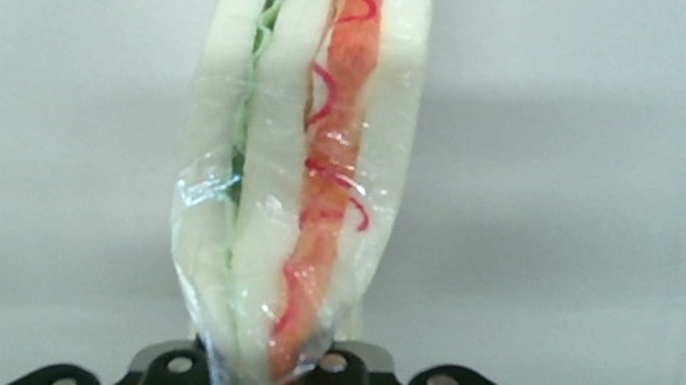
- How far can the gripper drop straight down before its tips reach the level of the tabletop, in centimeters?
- The fingertips are 12.6 cm off the tabletop.
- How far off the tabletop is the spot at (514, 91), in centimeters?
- Relative to the tabletop, the height of the spot at (514, 91) is 0.0 cm.
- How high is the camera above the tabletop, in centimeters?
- The lens's height over the tabletop is 27.7 cm.
